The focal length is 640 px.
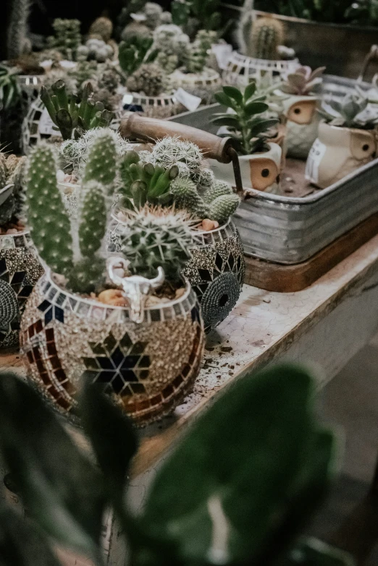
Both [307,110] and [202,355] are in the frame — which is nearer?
[202,355]

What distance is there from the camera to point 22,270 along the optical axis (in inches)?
30.4

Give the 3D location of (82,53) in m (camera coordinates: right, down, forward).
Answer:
(-0.29, -0.62, 1.71)

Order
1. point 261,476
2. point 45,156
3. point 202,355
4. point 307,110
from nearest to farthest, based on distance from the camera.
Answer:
point 261,476 < point 45,156 < point 202,355 < point 307,110

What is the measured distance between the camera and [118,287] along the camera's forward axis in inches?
26.5

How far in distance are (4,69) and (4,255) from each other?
0.85 metres

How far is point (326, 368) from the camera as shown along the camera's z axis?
1240 mm

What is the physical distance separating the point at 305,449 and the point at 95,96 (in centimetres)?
120

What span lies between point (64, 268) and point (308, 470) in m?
0.46

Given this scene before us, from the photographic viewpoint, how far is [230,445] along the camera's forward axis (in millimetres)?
242

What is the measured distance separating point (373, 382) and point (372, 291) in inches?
35.6

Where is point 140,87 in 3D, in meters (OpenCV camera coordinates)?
(-0.11, -0.45, 1.48)

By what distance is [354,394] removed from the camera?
6.91 ft

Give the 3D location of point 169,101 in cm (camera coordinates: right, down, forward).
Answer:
(-4, -42, 149)

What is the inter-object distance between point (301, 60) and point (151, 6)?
0.55m

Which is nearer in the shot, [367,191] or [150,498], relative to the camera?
[150,498]

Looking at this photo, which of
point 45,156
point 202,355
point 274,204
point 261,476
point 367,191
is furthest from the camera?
point 367,191

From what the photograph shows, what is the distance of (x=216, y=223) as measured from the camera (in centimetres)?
85

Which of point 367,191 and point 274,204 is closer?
point 274,204

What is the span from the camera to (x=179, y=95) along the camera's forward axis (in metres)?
1.42

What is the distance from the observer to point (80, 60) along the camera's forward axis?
1689 millimetres

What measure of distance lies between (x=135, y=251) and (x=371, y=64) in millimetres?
1785

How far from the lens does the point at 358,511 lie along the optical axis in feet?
5.29
